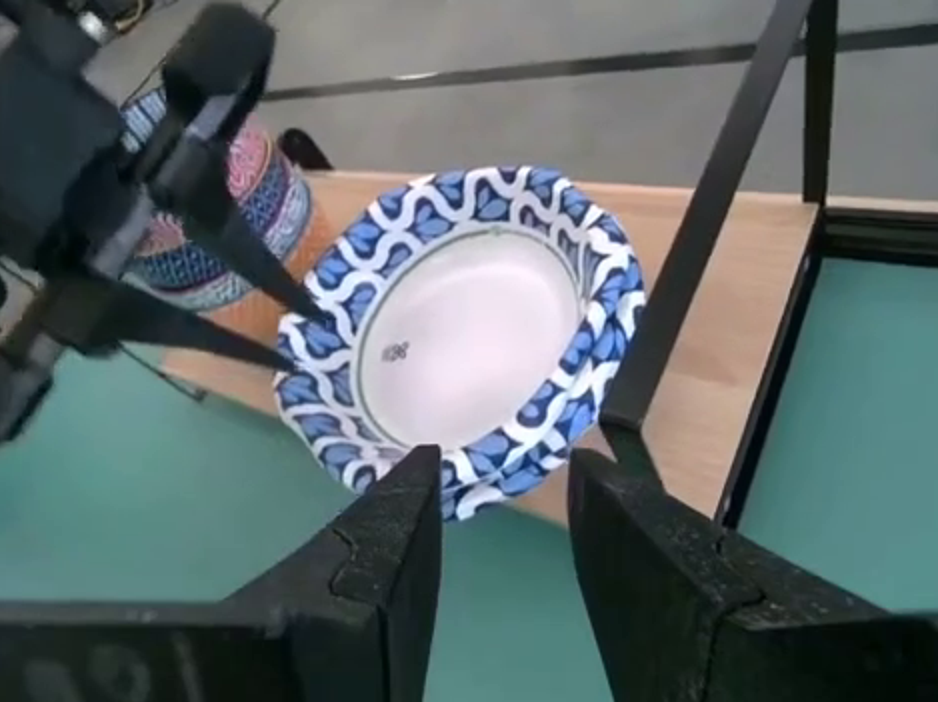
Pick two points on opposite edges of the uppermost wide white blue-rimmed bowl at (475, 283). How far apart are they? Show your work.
Real size ≈ 16.6 cm
Edges: (342, 480), (580, 192)
Size in the image = √((580 - 342)² + (480 - 192)²) = 374 px
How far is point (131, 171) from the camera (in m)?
0.237
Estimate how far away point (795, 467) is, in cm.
31.1
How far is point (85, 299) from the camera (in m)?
0.227
